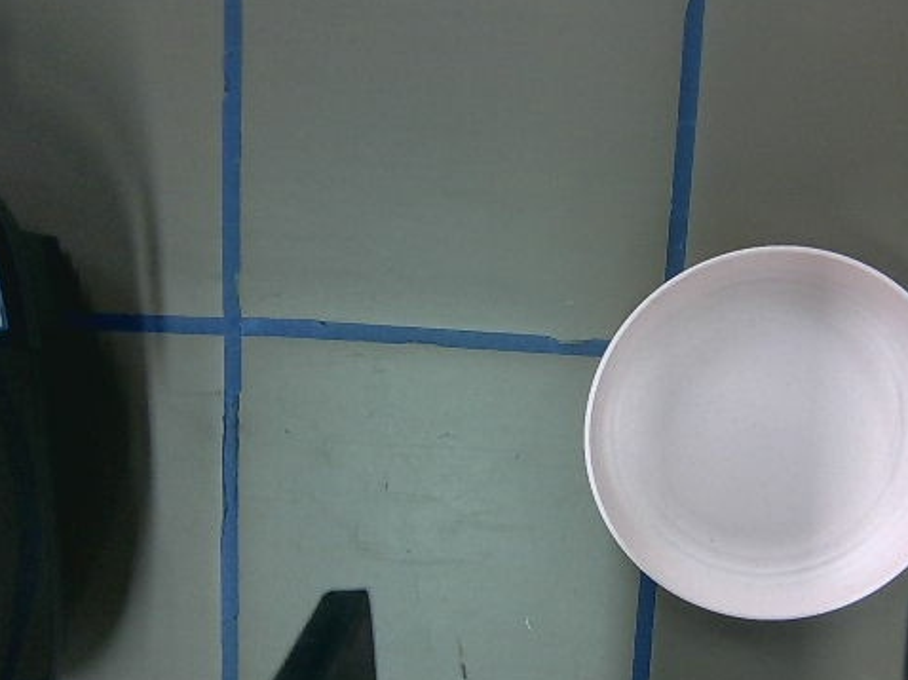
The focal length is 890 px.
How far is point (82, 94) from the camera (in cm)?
46.5
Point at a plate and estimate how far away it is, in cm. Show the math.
Position in the image: (775, 424)
Edges: (776, 245), (776, 618)
Size in the image = 618 - 245 = 373 px
True size ~ 19.4 cm
Depth = focal length * true size / size in the image = 890 * 19.4 / 373 = 46.3 cm
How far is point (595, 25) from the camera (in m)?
0.45
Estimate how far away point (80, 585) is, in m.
0.51
